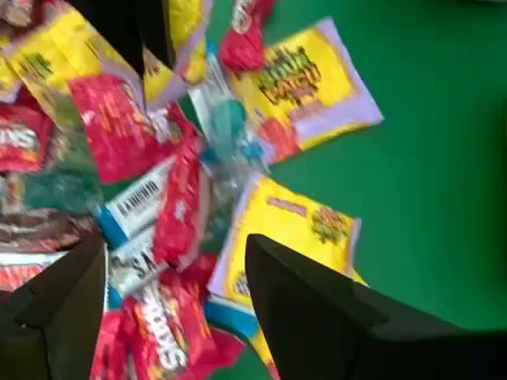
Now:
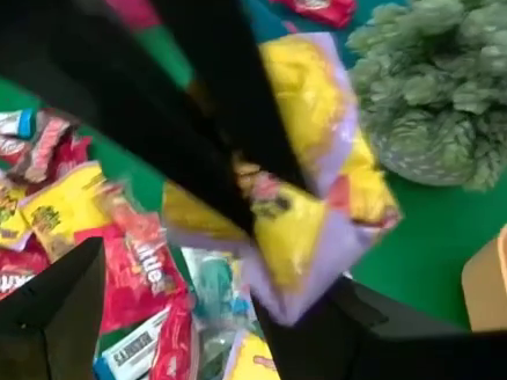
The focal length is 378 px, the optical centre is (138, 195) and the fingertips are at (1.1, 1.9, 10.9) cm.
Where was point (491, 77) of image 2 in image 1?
out of view
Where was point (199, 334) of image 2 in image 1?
[209, 179]
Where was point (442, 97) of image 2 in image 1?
out of view
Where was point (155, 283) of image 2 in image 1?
[160, 131]
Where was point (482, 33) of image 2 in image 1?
out of view
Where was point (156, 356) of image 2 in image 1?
[163, 202]
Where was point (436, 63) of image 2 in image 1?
out of view
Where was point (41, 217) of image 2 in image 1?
[29, 66]
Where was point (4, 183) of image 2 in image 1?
out of view
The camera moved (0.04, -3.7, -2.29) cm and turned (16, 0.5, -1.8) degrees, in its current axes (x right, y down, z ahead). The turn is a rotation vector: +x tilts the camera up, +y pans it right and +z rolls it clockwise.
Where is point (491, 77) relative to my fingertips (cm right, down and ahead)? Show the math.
Same point in image 1: out of view, so can't triangulate
Depth ≈ 20.3 cm
Right of the camera ≈ 19.2 cm
Down from the camera ≈ -6.4 cm
Offset = (right, down, depth) - fingertips = (19.2, -6.4, 20.3) - (1.1, 1.9, 10.9) = (18.1, -8.3, 9.4) cm
Would the fingertips close on that exact spot? no
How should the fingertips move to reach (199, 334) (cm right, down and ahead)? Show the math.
Same point in image 1: (209, 179)
Lens distortion: small
With the camera's turn undone = (209, 179) rotated by (-16, -0.5, 1.8) degrees = (206, 288)
Parallax in y = 288 - 334 = -46 px
Pixels from centre = 288 - 195 = 93 px
Depth = (focal length × move down - pixels from centre × move ahead) / parallax = (378 × (-3.7) - 93 × (-2.29)) / (-46) = (-1398.6 - (-212.97)) / (-46) = -1185.63 / (-46) = 25.8 cm
Right of the camera = (x - centre x) × depth / focal length = (199 - 138) × 25.8 / 378 = 4.2 cm
Down from the camera = (y - centre y) × depth / focal length = (334 - 195) × 25.8 / 378 = 9.5 cm
Offset = (right, down, depth) - fingertips = (4.2, 9.5, 25.8) - (1.1, 1.9, 10.9) = (3.1, 7.6, 14.9) cm
Would the fingertips close on that exact spot? no
